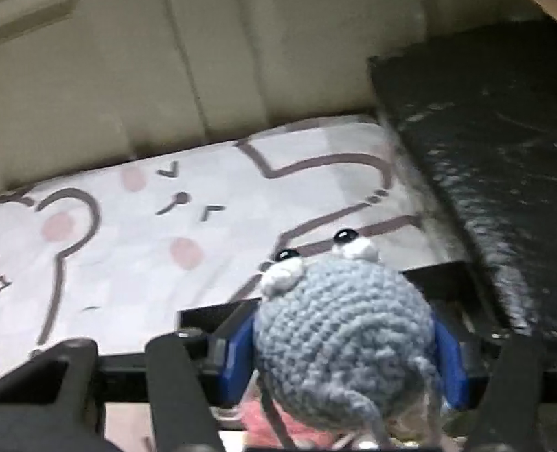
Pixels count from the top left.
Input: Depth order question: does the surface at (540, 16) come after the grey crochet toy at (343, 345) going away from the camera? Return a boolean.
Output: True
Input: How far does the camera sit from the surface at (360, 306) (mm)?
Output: I'd estimate 111 millimeters.
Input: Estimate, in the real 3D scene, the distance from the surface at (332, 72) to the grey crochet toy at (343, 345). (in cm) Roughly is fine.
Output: approx 47 centimeters
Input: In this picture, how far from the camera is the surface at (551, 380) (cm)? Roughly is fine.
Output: About 8 centimeters.
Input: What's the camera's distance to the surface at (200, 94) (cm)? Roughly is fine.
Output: Its depth is about 54 centimeters.
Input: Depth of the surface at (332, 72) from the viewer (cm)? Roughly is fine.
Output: 53 centimeters.
